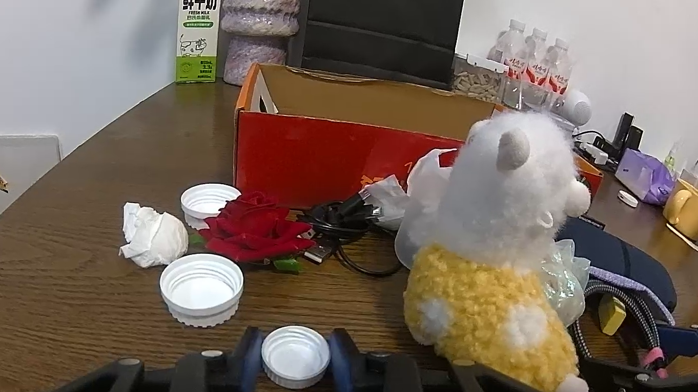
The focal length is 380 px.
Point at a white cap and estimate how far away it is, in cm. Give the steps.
Location: (293, 352)
Edge pixels: (295, 325), (295, 388)
Apparent size = 388 - 325 = 63 px
Real size ≈ 2.6 cm
Distance from the camera = focal length * real size / apparent size = 380 * 2.6 / 63 = 15.7 cm
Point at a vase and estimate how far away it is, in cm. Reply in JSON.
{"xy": [262, 3], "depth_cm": 52.1}
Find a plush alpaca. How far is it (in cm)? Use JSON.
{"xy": [475, 301], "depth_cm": 14.3}
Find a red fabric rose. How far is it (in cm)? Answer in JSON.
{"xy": [250, 230], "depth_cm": 20.4}
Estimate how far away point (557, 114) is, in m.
0.66
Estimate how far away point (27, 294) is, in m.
0.18
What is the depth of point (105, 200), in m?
0.27
